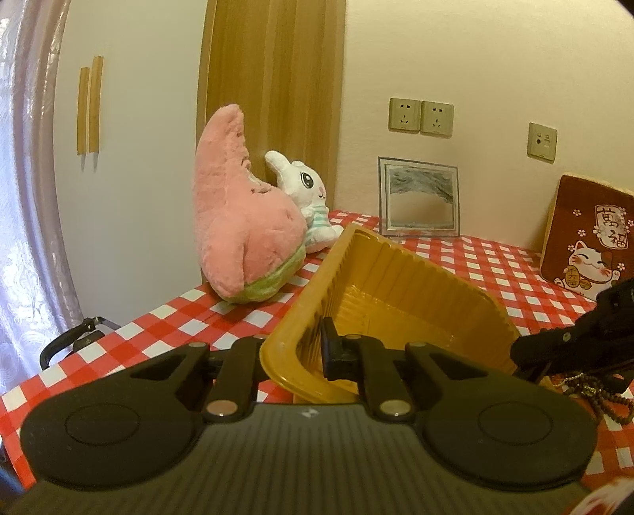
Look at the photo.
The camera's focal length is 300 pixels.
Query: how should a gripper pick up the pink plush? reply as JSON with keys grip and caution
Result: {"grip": "close gently around the soft body", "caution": "avoid knocking over the white toy next to it"}
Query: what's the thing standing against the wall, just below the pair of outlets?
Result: It's a picture frame with a silvery border.
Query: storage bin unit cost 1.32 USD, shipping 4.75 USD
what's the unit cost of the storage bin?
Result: 1.32 USD
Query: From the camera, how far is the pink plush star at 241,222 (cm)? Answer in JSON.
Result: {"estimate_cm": 30.0}
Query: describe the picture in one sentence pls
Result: A black gripper faces a table with a red and white checkered cloth, holding a yellow bin, plush toys, a frame and a brown cat-print item, with a white cabinet and curtain to the left.
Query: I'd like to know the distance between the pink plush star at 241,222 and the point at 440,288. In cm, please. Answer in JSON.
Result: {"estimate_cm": 23.5}
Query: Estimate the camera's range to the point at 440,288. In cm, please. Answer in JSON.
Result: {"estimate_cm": 31.7}
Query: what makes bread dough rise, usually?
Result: yeast
